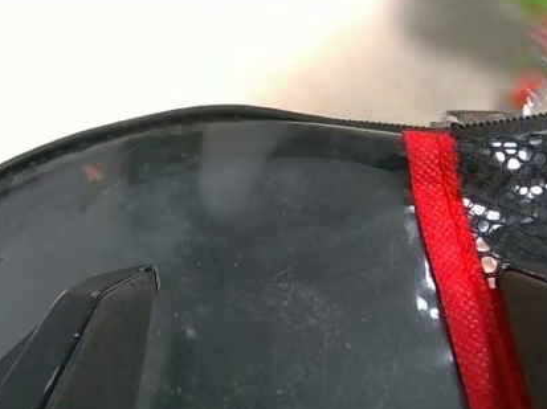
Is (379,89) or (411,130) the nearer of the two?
(411,130)

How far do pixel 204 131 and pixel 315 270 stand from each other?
4.8 cm

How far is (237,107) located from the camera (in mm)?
139

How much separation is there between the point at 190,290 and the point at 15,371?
0.186 ft

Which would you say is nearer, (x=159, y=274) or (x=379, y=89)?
(x=159, y=274)

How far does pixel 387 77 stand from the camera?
0.184 m

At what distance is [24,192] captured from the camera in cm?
13.5

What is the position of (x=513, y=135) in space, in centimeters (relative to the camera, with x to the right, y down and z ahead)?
(5.5, -1.6, 12.0)

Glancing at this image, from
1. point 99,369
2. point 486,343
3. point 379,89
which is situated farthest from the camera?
point 379,89

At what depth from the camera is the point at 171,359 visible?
0.360ft

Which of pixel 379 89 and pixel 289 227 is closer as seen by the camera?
pixel 289 227

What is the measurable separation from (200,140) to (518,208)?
7.8 centimetres

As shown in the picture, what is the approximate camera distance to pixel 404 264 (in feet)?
0.369

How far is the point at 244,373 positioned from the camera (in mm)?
107

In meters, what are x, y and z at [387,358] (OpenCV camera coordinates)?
(0.023, 0.031, 0.103)

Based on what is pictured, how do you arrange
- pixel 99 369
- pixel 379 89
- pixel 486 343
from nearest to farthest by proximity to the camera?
pixel 99 369 → pixel 486 343 → pixel 379 89

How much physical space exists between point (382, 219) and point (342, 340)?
29mm

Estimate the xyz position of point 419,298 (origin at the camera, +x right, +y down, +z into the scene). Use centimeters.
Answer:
(3.1, 2.0, 10.8)

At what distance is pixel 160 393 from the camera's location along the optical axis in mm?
106

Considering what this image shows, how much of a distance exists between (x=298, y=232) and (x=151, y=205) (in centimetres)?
3.8

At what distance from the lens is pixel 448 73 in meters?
0.179

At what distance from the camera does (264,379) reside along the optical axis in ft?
0.346

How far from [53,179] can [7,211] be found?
0.014 meters
